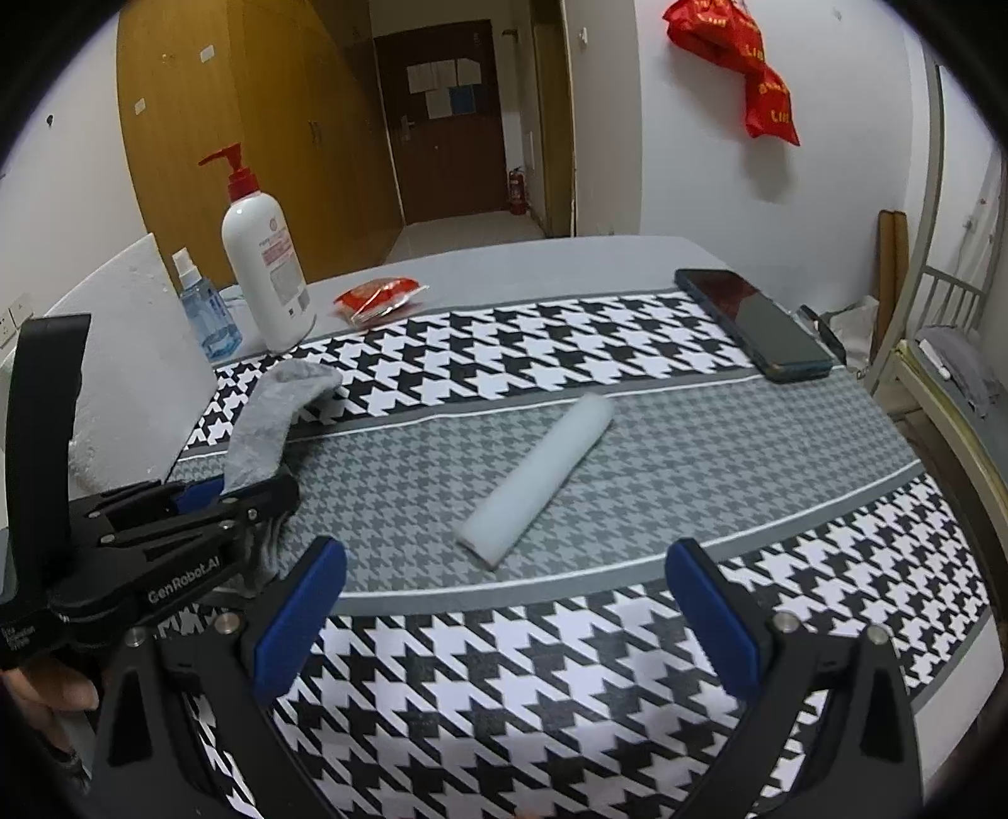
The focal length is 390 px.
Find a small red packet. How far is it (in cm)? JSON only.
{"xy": [372, 300], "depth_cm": 29.9}
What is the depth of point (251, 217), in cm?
22.4
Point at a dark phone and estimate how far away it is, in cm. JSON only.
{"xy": [785, 353], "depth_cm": 22.1}
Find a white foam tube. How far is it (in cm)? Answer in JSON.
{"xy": [502, 516], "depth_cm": 16.1}
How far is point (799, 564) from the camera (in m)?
0.132
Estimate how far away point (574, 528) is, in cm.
16.4
